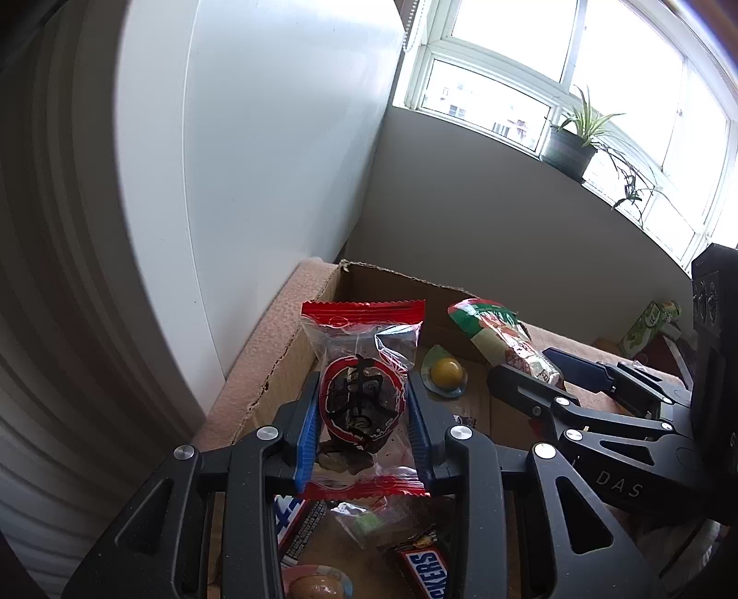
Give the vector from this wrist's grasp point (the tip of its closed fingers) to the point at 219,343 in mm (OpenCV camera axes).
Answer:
(-103, -8, 53)

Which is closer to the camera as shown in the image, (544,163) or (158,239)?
(158,239)

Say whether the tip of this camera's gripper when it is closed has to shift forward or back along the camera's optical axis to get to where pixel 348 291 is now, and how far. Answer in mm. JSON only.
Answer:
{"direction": "forward", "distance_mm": 113}

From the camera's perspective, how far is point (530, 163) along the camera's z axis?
0.551 meters

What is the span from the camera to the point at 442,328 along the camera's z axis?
0.247 m

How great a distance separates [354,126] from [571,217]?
0.631 meters

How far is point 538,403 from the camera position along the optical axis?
10.6 centimetres

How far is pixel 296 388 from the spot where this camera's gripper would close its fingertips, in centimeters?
7.4

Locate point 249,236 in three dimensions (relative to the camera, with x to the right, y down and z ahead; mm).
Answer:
(-82, -50, 190)

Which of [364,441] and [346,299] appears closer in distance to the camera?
[364,441]

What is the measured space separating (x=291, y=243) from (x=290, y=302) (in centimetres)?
6.3

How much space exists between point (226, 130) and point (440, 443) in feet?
0.544

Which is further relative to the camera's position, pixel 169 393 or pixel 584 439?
pixel 169 393

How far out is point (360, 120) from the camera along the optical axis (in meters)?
0.384

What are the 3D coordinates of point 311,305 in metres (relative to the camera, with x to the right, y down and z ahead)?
(-0.023, 0.000, 0.124)

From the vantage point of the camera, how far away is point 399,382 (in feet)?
0.336

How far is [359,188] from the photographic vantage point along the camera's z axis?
22.86 inches

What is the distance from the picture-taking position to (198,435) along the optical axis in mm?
158

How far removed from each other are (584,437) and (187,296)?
0.601 ft

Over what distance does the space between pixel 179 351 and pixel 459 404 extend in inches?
8.08

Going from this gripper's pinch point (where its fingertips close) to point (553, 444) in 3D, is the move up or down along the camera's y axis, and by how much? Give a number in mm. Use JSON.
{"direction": "down", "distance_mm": 18}

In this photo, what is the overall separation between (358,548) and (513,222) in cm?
76.2

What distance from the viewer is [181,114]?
0.074 metres

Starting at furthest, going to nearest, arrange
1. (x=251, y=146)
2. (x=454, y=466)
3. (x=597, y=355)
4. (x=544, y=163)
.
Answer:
(x=544, y=163), (x=597, y=355), (x=251, y=146), (x=454, y=466)

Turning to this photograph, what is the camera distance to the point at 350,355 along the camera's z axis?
0.353 ft

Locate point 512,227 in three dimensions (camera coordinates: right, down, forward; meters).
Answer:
(0.399, -0.210, 0.665)

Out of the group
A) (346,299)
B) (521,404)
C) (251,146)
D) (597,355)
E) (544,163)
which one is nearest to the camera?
(521,404)
